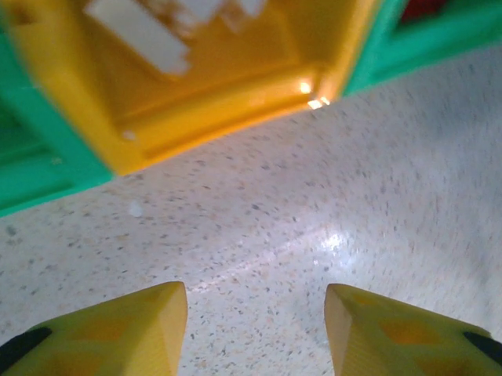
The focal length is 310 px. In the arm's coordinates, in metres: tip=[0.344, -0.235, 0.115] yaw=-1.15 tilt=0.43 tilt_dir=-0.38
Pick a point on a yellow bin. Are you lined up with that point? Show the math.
Yellow bin: at (196, 125)
Where the gripper would land: (204, 214)
Error right in the image ≈ -0.008 m
Error up in the image ≈ 0.053 m
Image right, in the arm's axes = (cos(yaw), sin(yaw)) = (cos(-1.15), sin(-1.15)) = (0.408, -0.913)
Image up, in the arm's axes = (-sin(yaw), cos(yaw)) = (0.913, 0.408)
Move = error right × image right + error up × image up = -0.008 × (0.408, -0.913) + 0.053 × (0.913, 0.408) = (0.045, 0.029) m
Target = tip + move = (0.344, -0.235) + (0.045, 0.029) = (0.389, -0.206) m
Distance to move = √(0.045² + 0.029²) = 0.054 m
Lined up (within 0.02 m)? 0.054 ≥ 0.02, so no
